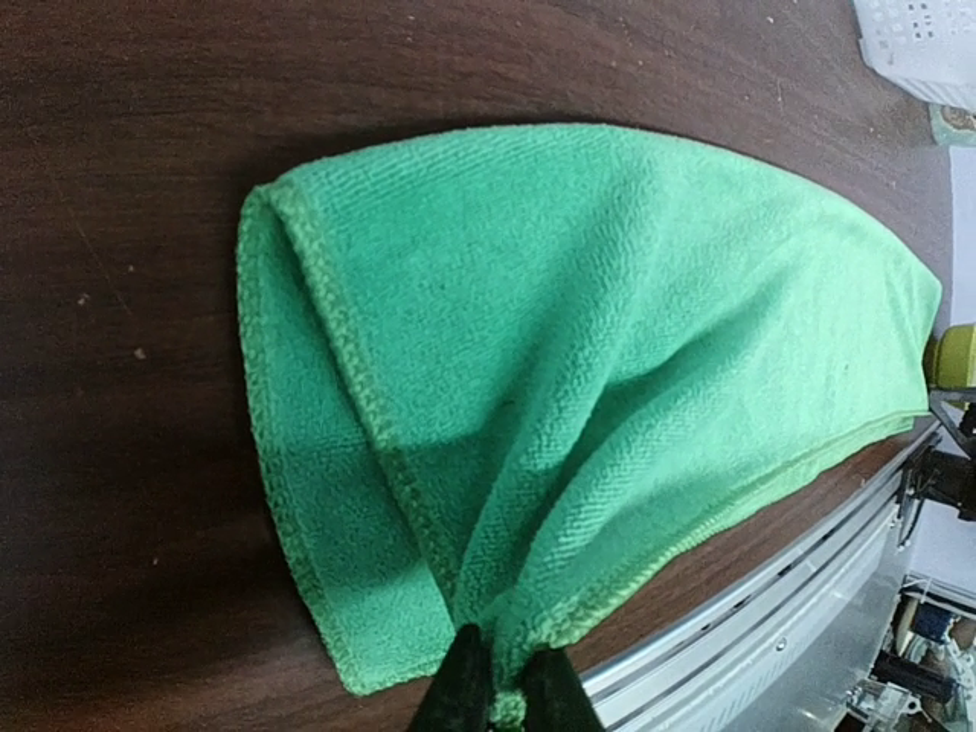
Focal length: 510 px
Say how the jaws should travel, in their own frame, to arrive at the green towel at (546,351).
right by 0.010m, up by 0.040m, forward by 0.058m
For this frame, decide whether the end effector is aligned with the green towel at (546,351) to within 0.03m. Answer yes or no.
no
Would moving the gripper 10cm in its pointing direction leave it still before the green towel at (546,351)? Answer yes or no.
no
